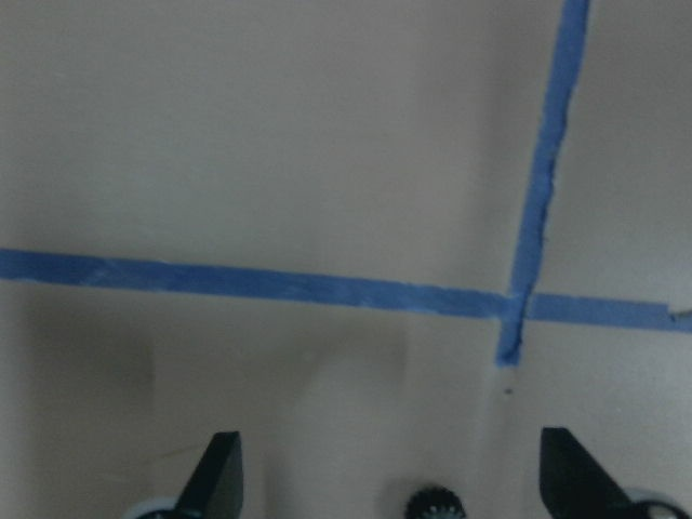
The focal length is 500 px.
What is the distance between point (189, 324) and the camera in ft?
0.51

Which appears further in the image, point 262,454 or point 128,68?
point 262,454

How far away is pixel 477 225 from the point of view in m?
0.16

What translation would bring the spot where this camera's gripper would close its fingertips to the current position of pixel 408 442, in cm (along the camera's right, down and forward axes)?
(0.7, 0.3, 0.6)

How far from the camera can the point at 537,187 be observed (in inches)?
6.10

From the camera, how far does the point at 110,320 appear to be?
0.510 feet

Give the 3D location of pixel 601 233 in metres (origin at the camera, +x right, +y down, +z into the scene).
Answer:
(0.080, -0.009, 0.158)

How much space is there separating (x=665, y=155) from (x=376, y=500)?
0.476 ft

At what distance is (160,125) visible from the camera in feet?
0.48

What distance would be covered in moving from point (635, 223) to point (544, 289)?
0.04 metres

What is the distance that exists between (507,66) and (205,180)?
96mm

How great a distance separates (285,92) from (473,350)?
0.325 feet

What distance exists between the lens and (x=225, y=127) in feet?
0.48

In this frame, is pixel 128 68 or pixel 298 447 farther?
pixel 298 447

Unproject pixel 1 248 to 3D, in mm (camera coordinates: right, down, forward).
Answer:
(-105, -4, 150)

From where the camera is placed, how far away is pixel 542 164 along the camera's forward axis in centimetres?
15.4

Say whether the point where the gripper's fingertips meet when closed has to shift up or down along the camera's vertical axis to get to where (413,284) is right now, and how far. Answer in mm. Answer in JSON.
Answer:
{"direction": "up", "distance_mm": 50}

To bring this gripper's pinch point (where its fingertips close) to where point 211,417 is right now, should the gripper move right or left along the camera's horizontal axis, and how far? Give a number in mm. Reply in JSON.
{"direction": "left", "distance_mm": 57}

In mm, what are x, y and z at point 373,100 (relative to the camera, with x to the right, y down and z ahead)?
(7, -48, 148)

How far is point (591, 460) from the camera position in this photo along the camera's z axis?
12.4 cm

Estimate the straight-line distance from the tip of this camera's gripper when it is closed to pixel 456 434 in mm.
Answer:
24

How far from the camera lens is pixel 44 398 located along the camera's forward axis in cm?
15.9

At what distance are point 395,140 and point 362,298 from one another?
0.163 ft

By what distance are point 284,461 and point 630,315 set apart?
0.12m
